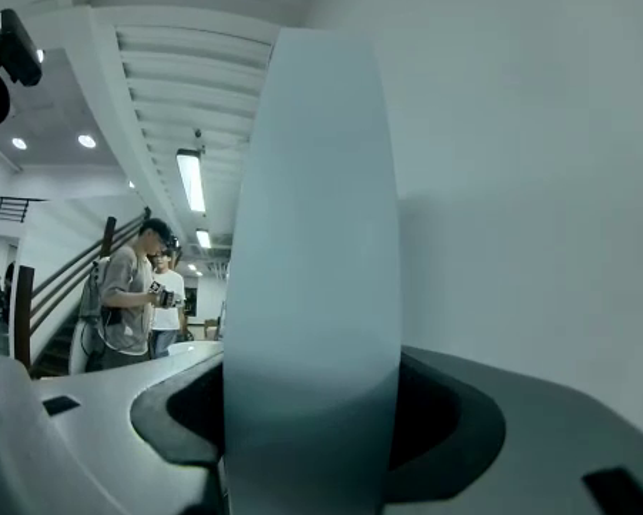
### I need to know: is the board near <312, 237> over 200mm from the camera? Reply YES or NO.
NO

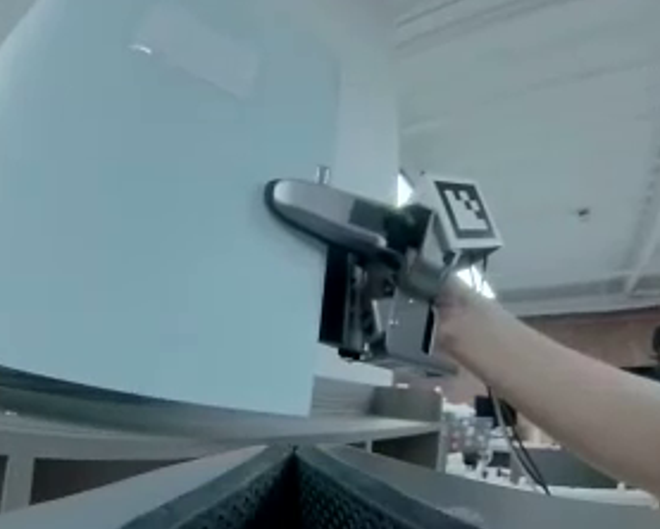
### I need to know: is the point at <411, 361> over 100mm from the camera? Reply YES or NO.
YES

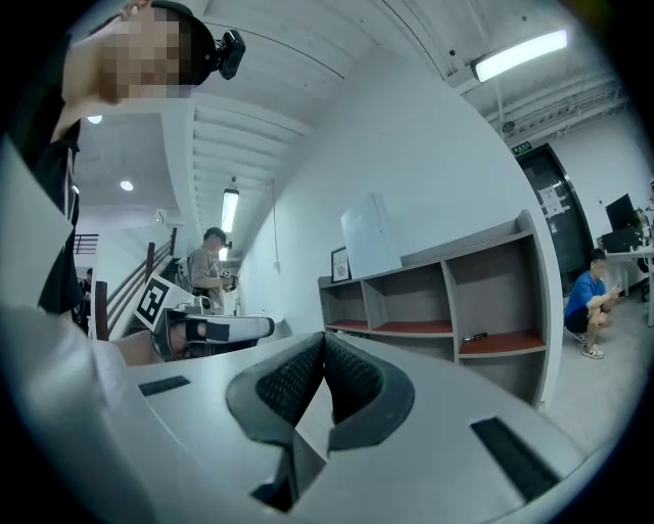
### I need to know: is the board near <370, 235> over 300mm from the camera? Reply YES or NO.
YES

